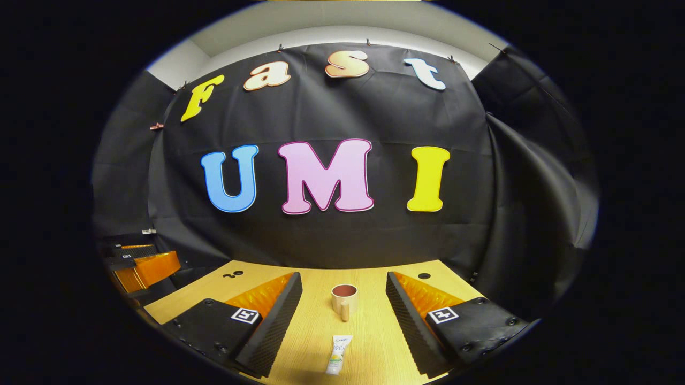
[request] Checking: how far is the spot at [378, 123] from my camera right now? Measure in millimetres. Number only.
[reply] 620
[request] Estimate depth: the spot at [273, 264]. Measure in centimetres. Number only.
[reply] 76.6
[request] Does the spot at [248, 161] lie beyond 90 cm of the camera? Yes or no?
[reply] No
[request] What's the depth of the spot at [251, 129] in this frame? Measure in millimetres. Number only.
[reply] 618
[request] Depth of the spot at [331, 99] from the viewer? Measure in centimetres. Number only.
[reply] 61.1
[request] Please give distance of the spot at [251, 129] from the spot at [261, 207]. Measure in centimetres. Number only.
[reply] 39.2
